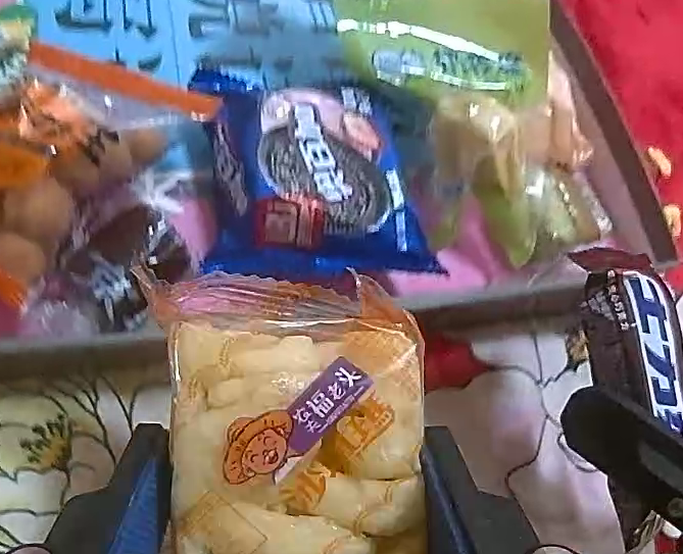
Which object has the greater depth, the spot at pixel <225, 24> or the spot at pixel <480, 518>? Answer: the spot at pixel <225, 24>
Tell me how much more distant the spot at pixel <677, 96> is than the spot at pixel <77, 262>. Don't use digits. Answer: one hundred seventy-nine millimetres
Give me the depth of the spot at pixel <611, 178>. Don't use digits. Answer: two hundred forty-seven millimetres
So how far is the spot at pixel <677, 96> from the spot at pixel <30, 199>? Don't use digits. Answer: three hundred forty-four millimetres
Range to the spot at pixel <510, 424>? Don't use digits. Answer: two hundred two millimetres
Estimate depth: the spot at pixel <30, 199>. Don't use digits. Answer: one hundred thirty-nine millimetres
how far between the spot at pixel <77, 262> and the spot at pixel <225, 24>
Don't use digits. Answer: one hundred twenty-three millimetres
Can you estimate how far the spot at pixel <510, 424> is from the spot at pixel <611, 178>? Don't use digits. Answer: one hundred sixteen millimetres
